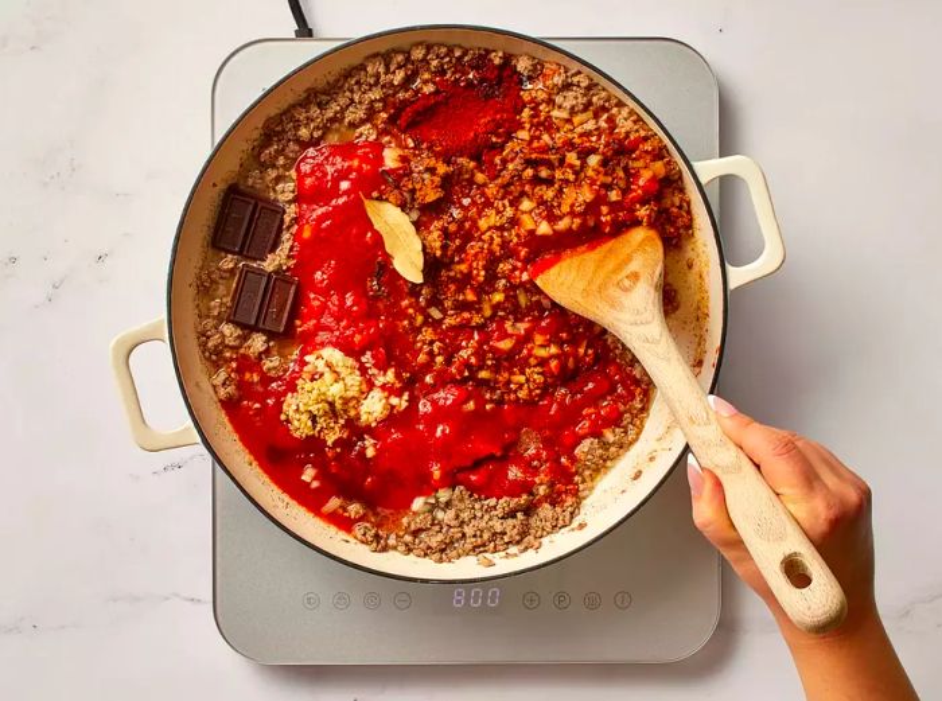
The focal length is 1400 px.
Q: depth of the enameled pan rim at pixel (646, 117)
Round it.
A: ~76 cm
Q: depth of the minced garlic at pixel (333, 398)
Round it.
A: ~77 cm
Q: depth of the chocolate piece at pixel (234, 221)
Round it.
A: ~78 cm
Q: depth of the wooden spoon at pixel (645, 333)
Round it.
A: ~74 cm
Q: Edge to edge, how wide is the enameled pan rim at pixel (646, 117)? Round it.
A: ~30 cm
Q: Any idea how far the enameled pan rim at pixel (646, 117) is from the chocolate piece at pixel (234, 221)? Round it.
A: ~23 cm
